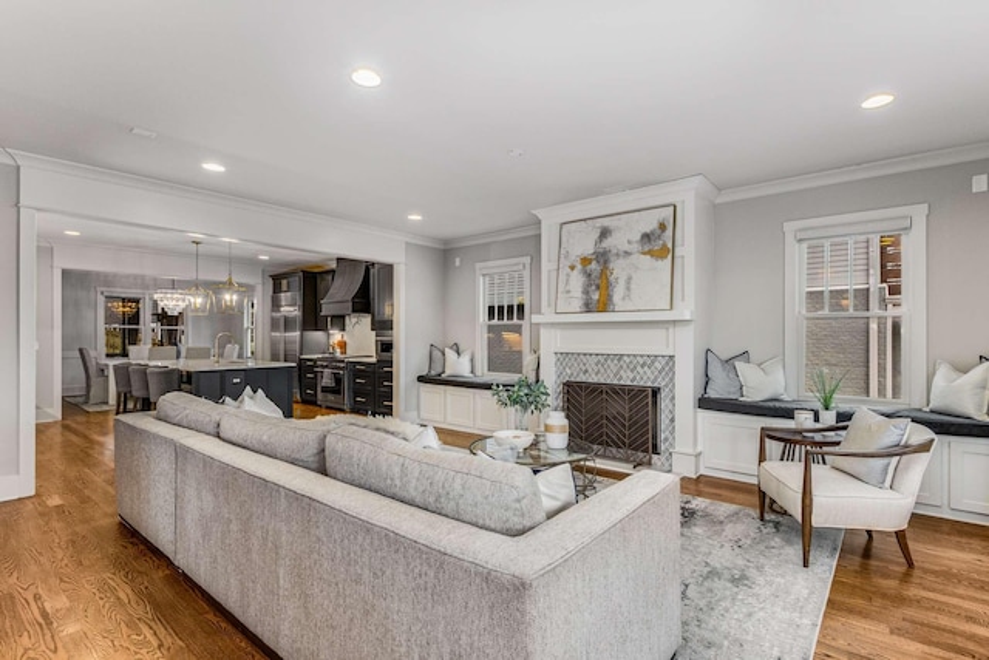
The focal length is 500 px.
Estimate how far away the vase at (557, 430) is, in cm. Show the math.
Edge pixels: (556, 410), (556, 449)
Actual size ~ 27.2 cm
Apparent size = 449 - 410 = 39 px
Depth = focal length * actual size / apparent size = 500 * 27.2 / 39 = 348.7 cm
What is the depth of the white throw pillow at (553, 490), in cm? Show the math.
Edge pixels: (551, 467), (563, 510)
Actual size ~ 14.9 cm
Apparent size = sqrt((563 - 551)**2 + (510 - 467)**2) = 45 px
Depth = focal length * actual size / apparent size = 500 * 14.9 / 45 = 165.6 cm
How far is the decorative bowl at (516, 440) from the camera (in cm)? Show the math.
Edge pixels: (492, 436), (534, 440)
Actual size ~ 28.3 cm
Apparent size = sqrt((534 - 492)**2 + (440 - 436)**2) = 42 px
Depth = focal length * actual size / apparent size = 500 * 28.3 / 42 = 336.9 cm
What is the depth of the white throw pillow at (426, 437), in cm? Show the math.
Edge pixels: (409, 442), (441, 442)
Actual size ~ 14.3 cm
Apparent size = 441 - 409 = 32 px
Depth = focal length * actual size / apparent size = 500 * 14.3 / 32 = 223.4 cm
